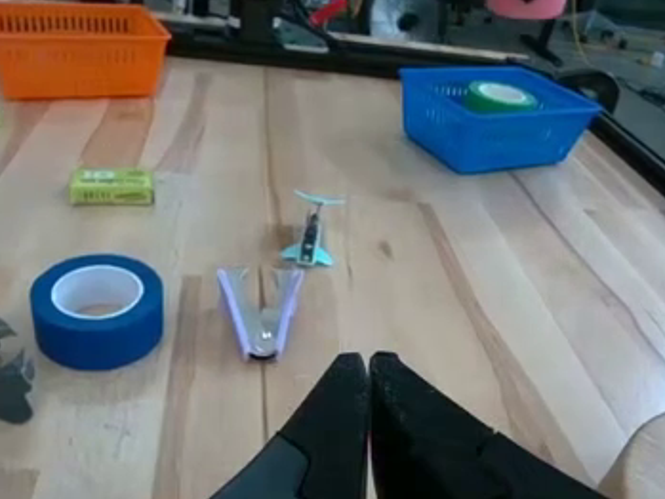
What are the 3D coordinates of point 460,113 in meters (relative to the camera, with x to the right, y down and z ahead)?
(0.099, -0.105, 0.490)

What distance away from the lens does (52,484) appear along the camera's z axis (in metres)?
0.228

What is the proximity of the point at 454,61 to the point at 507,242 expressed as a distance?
404 millimetres

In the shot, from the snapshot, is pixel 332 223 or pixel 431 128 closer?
pixel 332 223

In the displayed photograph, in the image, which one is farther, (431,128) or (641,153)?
(641,153)

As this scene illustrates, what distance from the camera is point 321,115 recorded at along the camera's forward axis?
594mm

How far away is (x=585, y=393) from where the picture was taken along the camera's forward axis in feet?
1.041

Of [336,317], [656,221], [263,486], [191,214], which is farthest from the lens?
[656,221]

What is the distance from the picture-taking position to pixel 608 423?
30.1 centimetres

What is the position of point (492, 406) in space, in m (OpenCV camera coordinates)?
(0.078, 0.077, 0.299)

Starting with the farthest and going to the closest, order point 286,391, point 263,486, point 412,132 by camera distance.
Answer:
point 412,132 → point 286,391 → point 263,486

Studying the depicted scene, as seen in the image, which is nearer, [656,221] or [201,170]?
[201,170]

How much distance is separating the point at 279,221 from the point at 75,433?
205 millimetres

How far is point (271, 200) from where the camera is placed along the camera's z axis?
440mm

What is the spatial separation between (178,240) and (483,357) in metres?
0.193

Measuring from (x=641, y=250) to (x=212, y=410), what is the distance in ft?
1.124

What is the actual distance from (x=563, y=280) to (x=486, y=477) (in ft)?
1.207

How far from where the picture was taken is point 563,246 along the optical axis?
44.6cm

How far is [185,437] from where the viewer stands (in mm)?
256

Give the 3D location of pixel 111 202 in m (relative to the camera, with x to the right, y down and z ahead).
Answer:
(-0.145, -0.030, 0.404)

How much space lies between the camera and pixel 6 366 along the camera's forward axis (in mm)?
240

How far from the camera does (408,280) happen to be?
38.0 centimetres

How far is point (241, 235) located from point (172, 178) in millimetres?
88
